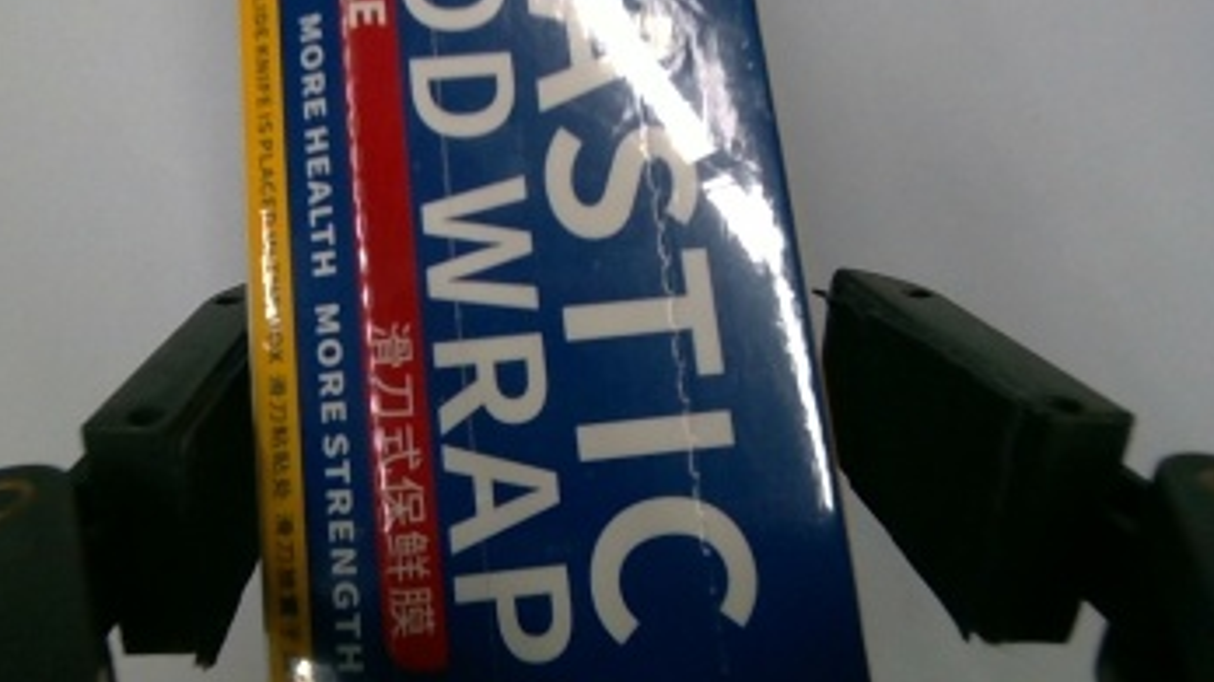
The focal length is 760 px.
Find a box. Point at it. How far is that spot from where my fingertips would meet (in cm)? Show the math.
Where the fingertips would meet: at (559, 309), depth ≈ 11.2 cm
Box: at (547, 498), depth ≈ 7.1 cm
Forward = object depth − fingertip depth = 7.1 − 11.2 = -4.1 cm
Right of the fingertips ≈ -0.4 cm
Down from the fingertips ≈ 1.5 cm
Total distance = √(forward² + right² + down²) = √((-4.1)² + (-0.4)² + 1.5²) = 4.4 cm
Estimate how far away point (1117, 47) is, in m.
0.135
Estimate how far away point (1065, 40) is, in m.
0.135
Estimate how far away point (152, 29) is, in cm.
14.1
